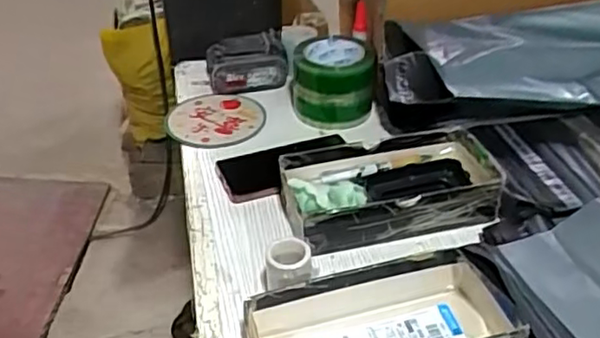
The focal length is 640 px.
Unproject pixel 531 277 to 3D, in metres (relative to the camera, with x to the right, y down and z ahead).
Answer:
(0.219, 0.103, 0.602)

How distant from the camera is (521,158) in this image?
76.3 cm

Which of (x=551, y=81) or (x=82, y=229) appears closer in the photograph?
(x=551, y=81)

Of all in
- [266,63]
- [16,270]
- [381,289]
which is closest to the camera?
[381,289]

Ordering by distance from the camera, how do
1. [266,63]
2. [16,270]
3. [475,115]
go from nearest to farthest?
[475,115], [266,63], [16,270]

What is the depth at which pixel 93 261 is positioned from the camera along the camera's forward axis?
1.778 metres

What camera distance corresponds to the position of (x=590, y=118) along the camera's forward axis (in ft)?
2.770

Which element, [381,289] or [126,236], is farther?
[126,236]

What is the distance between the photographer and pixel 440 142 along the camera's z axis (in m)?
0.742

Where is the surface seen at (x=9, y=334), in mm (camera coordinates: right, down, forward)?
(-706, 403, 1544)

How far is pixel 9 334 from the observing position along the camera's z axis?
154.7cm

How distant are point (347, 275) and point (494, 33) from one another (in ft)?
1.641

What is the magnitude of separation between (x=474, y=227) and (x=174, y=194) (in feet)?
4.744

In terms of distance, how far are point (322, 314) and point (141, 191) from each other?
1.544 meters

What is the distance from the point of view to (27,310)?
1.615 m

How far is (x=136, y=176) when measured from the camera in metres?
2.013

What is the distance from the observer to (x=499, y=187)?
665 millimetres

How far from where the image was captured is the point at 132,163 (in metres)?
1.984

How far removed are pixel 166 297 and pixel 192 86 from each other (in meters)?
0.907

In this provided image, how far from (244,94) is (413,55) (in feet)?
0.811

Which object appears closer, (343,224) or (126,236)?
(343,224)

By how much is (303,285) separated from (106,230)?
56.55 inches

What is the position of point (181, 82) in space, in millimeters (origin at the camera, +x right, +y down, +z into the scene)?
(-179, -131, 964)
